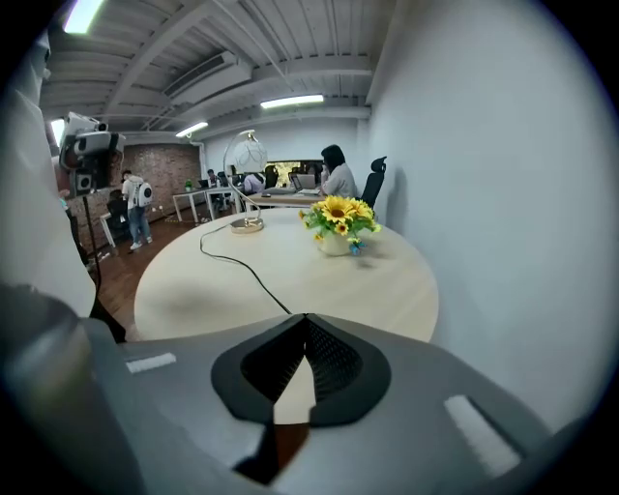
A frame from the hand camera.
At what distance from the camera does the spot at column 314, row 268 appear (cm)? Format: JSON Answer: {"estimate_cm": 36.2}
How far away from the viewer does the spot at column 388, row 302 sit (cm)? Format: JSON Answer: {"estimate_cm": 25.4}
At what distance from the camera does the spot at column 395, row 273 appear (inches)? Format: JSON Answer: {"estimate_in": 13.3}
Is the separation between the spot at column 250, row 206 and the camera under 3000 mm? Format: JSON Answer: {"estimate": true}
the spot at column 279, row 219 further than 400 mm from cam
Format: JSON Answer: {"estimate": true}
